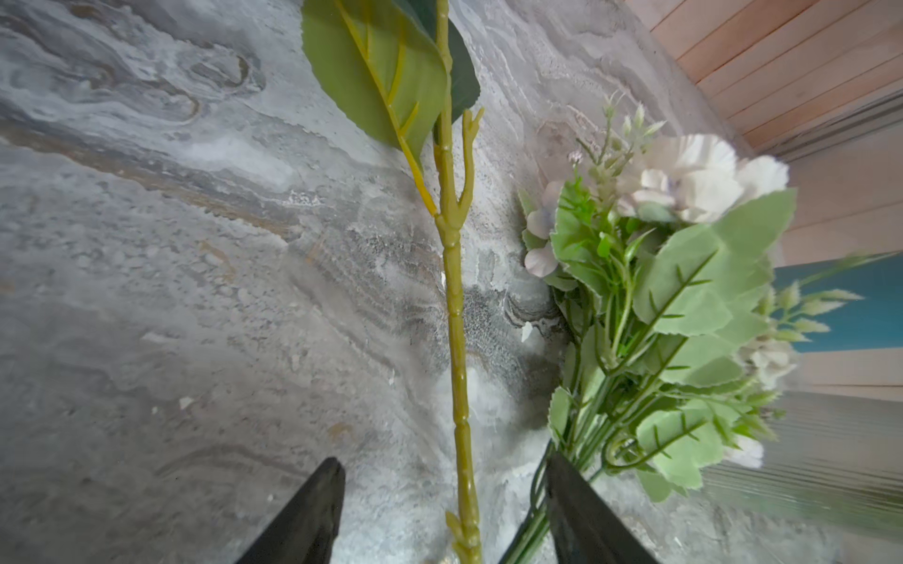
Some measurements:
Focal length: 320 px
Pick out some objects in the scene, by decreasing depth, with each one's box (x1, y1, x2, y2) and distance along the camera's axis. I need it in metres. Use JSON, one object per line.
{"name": "green artificial flower stem", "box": [576, 420, 617, 473], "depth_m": 0.149}
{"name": "white artificial flower bouquet", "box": [502, 101, 860, 564], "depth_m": 0.142}
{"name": "green artificial flower stem", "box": [434, 0, 483, 564], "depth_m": 0.137}
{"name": "green artificial flower stem", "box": [500, 501, 549, 564], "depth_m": 0.132}

